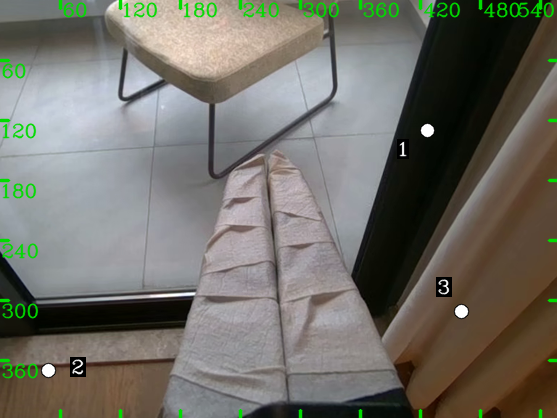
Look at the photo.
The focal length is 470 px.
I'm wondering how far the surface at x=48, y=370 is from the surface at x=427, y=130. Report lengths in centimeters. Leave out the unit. 97.6
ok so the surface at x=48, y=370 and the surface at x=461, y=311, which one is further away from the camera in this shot surface at x=48, y=370
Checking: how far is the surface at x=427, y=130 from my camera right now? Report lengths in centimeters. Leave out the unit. 76.9
